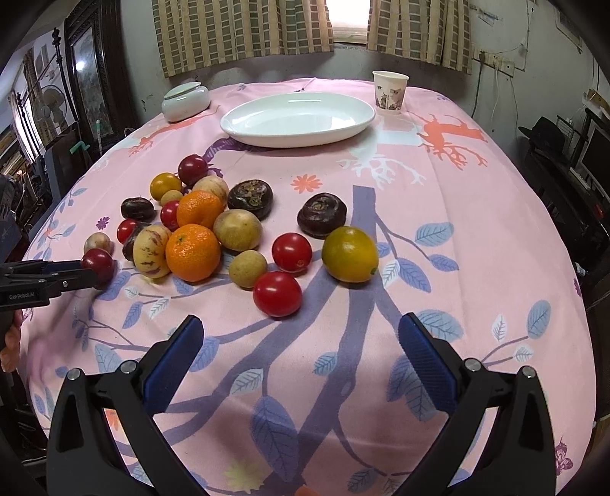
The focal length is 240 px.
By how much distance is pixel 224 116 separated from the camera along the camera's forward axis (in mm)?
345

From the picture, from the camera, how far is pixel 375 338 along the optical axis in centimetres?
14.2

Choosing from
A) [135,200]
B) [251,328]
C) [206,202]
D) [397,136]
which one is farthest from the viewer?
[397,136]

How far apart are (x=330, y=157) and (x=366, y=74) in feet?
3.09

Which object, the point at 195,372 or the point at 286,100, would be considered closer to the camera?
the point at 195,372

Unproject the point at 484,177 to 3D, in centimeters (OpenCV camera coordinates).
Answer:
(24.2, -9.5, 23.1)

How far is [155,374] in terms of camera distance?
61mm

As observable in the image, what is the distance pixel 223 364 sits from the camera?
0.443 feet

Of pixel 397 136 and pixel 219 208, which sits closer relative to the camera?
pixel 219 208

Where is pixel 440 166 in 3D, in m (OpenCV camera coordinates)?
(0.180, -0.108, 0.254)

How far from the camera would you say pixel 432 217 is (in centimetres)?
20.3

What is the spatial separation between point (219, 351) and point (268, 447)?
0.07 meters

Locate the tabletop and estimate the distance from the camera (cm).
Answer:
[477, 237], 18.0 cm

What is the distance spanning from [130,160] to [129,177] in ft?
0.31

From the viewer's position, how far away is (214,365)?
0.13 metres

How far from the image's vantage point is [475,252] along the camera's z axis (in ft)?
0.56

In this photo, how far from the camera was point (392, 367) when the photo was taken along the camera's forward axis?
0.416 ft

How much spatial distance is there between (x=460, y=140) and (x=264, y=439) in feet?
1.47
